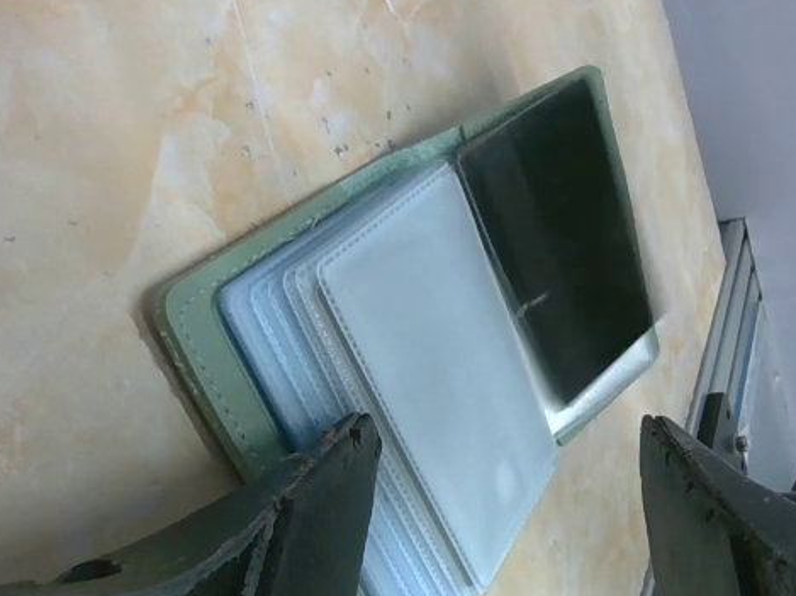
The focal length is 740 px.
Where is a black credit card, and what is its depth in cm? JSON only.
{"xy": [560, 236], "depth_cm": 21.2}
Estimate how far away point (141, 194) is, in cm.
12.4
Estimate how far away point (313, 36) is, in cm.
16.6
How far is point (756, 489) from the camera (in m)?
0.10
